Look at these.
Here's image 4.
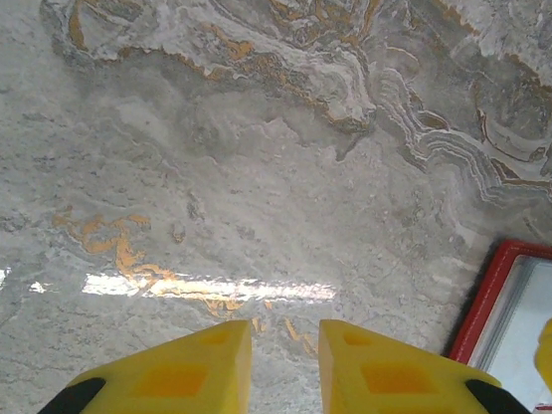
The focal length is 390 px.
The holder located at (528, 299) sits 19.3cm from the camera.
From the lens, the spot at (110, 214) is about 12.2cm away.
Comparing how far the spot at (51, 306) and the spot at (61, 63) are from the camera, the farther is the spot at (51, 306).
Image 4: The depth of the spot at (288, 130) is 13.2cm.
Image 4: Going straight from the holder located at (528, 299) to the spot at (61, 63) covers 22.2cm.
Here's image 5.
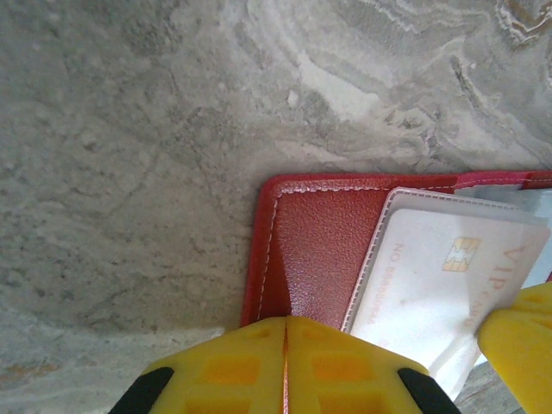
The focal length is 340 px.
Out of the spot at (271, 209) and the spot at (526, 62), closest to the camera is the spot at (271, 209).
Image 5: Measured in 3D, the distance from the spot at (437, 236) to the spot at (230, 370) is 6.3cm.
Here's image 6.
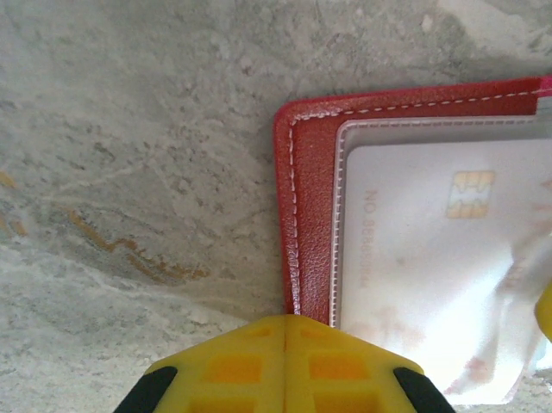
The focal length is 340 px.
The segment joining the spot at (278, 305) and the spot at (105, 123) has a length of 6.0cm.
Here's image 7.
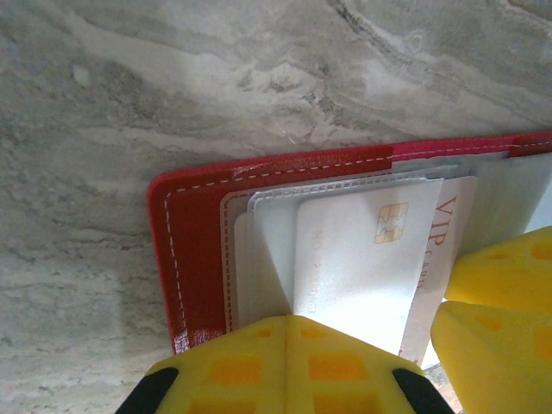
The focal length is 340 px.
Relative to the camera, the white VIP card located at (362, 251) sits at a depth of 9.1cm.
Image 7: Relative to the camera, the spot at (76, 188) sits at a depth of 6.2cm.
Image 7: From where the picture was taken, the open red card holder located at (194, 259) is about 7.6cm away.
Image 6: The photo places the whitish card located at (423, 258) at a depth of 8.6cm.
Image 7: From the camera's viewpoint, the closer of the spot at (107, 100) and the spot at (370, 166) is the spot at (107, 100).
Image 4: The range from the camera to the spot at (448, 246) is 17.7cm.
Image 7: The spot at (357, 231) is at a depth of 8.7cm.
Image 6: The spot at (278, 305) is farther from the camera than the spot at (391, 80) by 2.1cm.
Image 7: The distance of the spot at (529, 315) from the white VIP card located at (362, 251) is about 4.2cm.
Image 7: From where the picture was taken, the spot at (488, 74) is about 8.7cm away.
